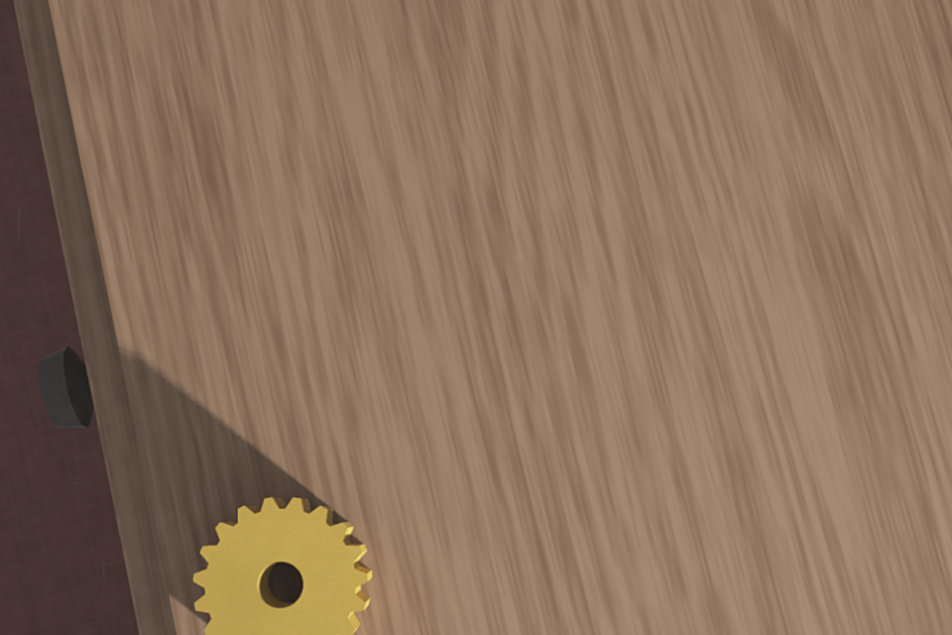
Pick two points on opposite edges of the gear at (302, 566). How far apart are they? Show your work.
True size ~ 3.9 cm
Opposite edges: (208, 566), (359, 566)
Size in pixels = 359 - 208 = 151 px
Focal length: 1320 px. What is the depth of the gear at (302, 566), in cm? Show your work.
Distance from the camera = focal length * true size / size in pixels = 1320 * 3.9 / 151 = 34.1 cm
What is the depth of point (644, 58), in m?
0.390
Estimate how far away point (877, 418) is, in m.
0.376
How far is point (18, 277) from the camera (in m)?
0.658
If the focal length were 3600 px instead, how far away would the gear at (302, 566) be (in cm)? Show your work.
Distance from the camera = focal length * true size / size in pixels = 3600 * 3.9 / 151 = 93.0 cm
